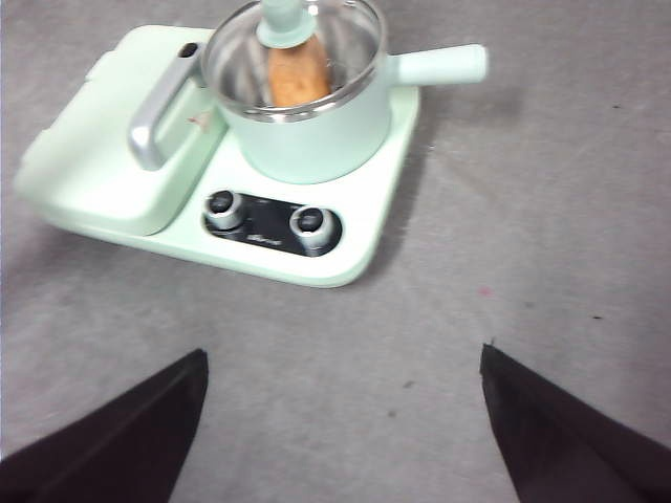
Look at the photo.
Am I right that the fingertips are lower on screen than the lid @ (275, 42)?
yes
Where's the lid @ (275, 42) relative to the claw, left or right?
left
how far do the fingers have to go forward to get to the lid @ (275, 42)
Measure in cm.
30.7 cm
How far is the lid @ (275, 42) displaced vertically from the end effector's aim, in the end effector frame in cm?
9.0 cm up
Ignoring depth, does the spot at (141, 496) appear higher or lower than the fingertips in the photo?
lower
